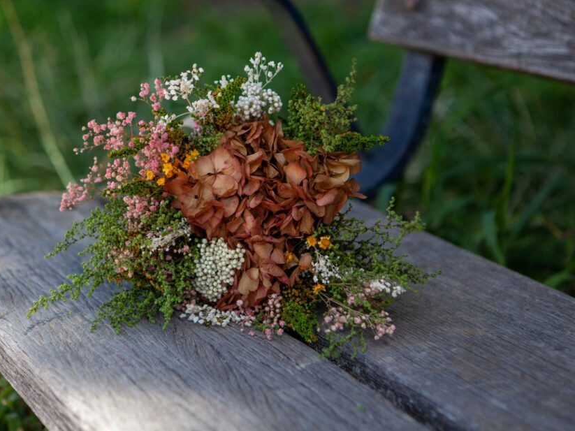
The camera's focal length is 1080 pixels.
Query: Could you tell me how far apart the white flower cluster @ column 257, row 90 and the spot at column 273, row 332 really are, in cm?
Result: Around 16.4 cm
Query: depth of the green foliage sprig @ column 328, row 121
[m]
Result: Around 0.711 m
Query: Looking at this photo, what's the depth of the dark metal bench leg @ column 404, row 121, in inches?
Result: Around 42.3 in
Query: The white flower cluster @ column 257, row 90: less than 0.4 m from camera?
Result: No
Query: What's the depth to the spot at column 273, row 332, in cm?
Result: Around 70.0 cm
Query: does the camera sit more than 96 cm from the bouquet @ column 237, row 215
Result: No
